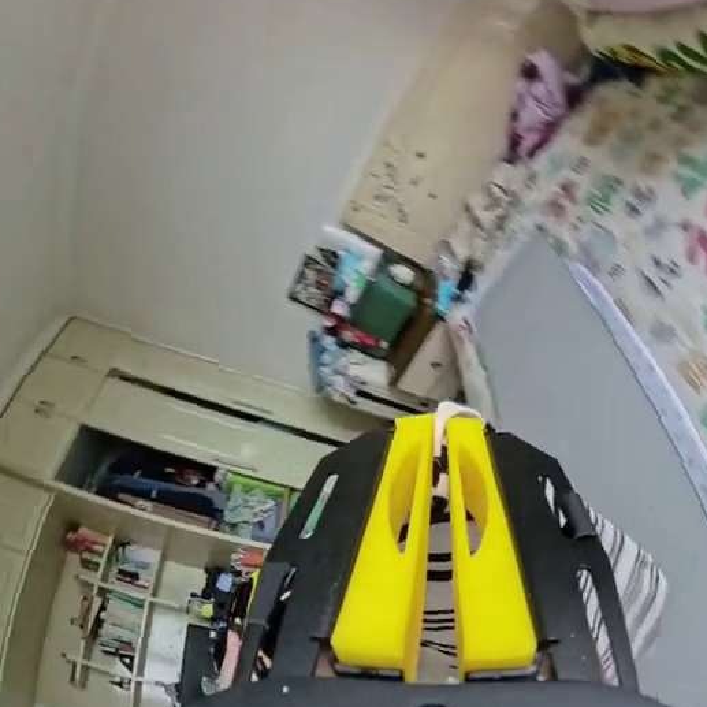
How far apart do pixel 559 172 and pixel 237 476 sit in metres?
2.40

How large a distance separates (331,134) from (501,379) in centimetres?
160.2

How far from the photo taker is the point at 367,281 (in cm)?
204.3

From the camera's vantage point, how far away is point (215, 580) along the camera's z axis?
2.15 metres

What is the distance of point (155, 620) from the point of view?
6.282 ft

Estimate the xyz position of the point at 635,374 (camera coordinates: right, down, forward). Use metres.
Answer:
(0.562, 0.021, 0.637)

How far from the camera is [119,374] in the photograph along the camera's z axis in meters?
2.53

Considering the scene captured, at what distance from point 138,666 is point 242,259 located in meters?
2.52

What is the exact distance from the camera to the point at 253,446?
8.289ft

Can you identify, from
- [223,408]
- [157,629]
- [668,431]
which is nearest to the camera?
[668,431]

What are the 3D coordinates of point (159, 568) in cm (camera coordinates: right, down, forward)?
(-135.4, 131.3, 215.3)

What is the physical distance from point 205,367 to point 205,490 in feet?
3.01

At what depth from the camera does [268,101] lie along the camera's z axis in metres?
1.86

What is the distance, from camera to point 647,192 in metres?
0.77

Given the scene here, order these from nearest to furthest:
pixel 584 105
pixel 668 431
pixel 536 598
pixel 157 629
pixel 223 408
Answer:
pixel 536 598 < pixel 668 431 < pixel 584 105 < pixel 157 629 < pixel 223 408

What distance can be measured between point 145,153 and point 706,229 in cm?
261.2

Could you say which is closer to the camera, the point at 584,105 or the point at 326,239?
the point at 584,105

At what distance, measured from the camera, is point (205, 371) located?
279.8cm

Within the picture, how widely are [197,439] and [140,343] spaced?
0.94 meters

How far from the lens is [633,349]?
2.180ft

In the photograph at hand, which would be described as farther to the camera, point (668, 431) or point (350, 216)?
point (350, 216)

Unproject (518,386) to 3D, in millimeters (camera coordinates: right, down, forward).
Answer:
(469, 85, 1027)

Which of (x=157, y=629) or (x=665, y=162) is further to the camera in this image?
(x=157, y=629)
